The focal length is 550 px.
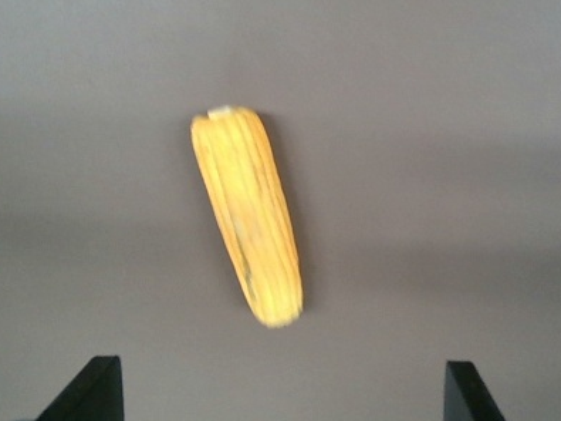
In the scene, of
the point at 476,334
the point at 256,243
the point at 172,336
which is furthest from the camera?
the point at 172,336

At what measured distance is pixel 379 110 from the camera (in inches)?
14.95

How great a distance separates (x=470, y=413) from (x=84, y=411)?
0.287 feet

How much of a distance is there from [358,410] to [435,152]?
0.217 meters

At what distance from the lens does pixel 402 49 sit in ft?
1.200

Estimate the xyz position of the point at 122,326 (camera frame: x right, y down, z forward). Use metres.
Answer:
(-0.123, 0.090, 0.450)

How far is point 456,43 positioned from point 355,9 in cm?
7.3

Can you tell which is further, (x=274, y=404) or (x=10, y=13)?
(x=274, y=404)

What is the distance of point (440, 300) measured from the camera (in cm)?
41.6

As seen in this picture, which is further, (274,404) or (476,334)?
(274,404)

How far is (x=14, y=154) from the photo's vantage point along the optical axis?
0.419m

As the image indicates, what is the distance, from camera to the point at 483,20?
0.354 metres

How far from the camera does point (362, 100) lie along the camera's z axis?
0.379m

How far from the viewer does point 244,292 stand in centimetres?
39.5

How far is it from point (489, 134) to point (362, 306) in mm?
159

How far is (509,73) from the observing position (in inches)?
14.26

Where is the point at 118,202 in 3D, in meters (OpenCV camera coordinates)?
(-0.120, -0.006, 0.421)

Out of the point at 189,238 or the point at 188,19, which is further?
the point at 189,238

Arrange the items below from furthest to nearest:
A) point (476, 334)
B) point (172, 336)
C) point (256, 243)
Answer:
point (172, 336), point (476, 334), point (256, 243)

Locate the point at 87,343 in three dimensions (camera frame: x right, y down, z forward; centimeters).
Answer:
(-15.3, 10.5, 45.8)

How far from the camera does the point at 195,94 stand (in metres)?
0.391

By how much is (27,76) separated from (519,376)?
433 millimetres

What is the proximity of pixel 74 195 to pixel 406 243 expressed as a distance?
0.250 meters
